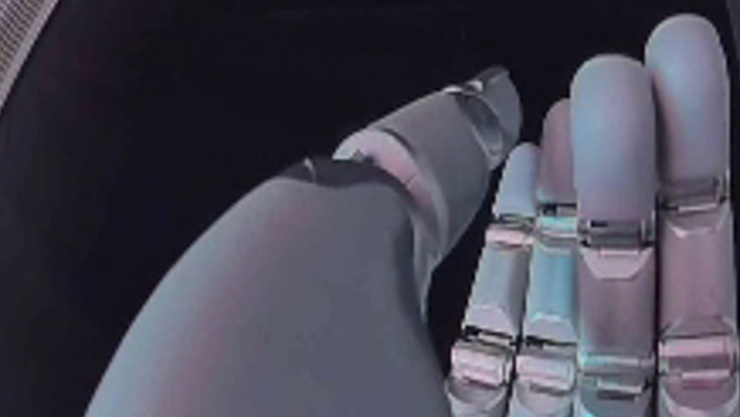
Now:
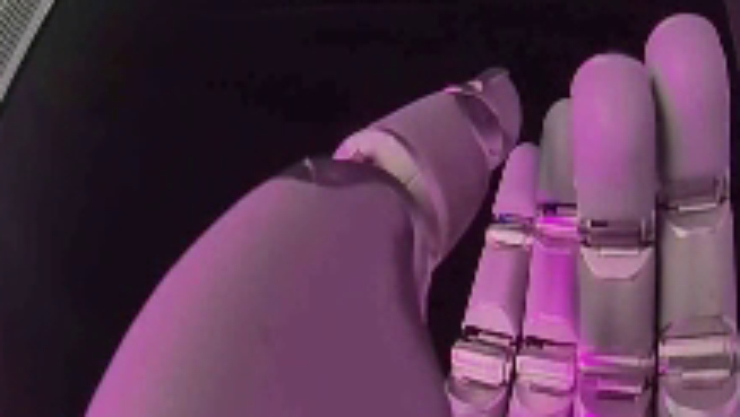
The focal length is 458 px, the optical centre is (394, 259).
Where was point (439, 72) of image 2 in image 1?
[439, 73]
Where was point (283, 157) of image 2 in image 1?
[284, 157]
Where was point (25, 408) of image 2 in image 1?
[26, 406]
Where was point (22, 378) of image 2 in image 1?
[23, 376]
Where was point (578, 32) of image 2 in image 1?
[579, 33]
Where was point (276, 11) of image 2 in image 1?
[279, 13]
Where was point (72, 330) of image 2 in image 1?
[74, 329]
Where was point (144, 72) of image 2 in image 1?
[147, 72]
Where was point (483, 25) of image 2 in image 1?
[486, 28]
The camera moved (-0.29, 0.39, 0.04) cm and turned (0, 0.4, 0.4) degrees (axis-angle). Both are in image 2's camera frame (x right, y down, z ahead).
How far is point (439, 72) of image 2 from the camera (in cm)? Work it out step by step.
In image 1: (439, 73)
Lens distortion: too large to triangulate
Estimated depth ≈ 73.0 cm
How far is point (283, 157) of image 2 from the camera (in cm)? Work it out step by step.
In image 1: (284, 157)
Lens distortion: too large to triangulate
Estimated depth ≈ 74.0 cm
